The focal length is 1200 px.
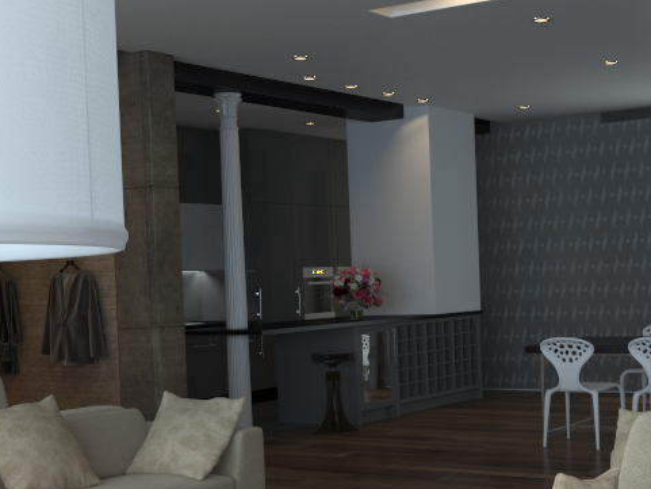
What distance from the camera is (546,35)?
8.55m

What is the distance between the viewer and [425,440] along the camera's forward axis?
9526mm

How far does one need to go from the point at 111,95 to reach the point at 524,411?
10.7 meters

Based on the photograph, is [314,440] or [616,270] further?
[616,270]

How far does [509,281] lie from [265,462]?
5.35 m

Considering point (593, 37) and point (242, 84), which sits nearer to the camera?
point (593, 37)

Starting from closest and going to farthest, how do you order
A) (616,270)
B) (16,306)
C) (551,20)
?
1. (551,20)
2. (16,306)
3. (616,270)

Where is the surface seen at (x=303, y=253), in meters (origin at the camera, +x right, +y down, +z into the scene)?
(-0.24, 0.11, 13.86)

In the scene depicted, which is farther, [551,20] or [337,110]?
[337,110]

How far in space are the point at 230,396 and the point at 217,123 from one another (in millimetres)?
3781

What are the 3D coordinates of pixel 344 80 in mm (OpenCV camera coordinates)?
(167, -1381, 10265)

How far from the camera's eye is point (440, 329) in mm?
12031

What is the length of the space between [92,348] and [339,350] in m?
2.59

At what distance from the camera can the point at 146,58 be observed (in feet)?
28.7

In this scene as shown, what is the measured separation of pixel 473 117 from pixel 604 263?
2099 mm

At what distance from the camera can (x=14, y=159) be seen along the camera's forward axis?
75 cm

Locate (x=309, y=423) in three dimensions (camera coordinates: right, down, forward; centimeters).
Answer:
(-15, 165, 1104)

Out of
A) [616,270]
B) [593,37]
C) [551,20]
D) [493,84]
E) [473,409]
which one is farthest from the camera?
[616,270]

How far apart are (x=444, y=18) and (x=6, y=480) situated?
4.18 m

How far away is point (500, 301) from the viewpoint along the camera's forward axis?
44.0 ft

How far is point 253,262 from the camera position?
13.2 meters

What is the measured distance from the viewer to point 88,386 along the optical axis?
9249 millimetres

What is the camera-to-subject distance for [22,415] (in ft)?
18.3
